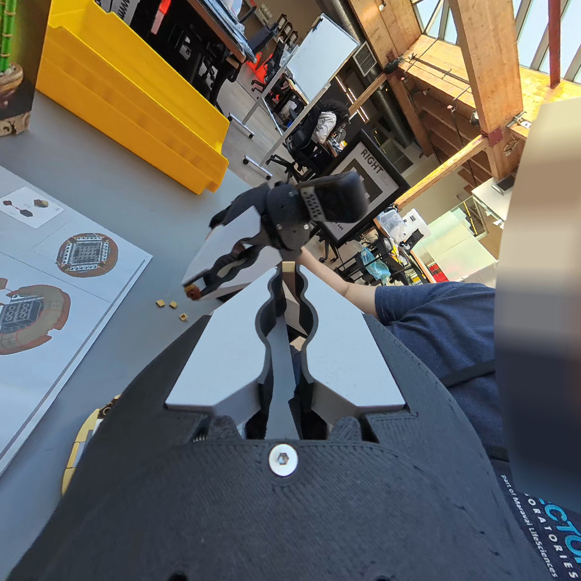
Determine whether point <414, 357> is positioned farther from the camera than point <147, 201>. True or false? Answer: false
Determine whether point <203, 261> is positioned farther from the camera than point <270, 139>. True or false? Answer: false
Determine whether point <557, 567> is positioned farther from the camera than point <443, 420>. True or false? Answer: true
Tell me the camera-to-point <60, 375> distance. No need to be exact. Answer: 8 inches from the camera.
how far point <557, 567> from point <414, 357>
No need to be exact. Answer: I get 12 inches.
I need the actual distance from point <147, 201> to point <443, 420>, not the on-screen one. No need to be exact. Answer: They're about 18 inches apart.
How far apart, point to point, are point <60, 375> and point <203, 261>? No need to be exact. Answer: About 6 inches apart.
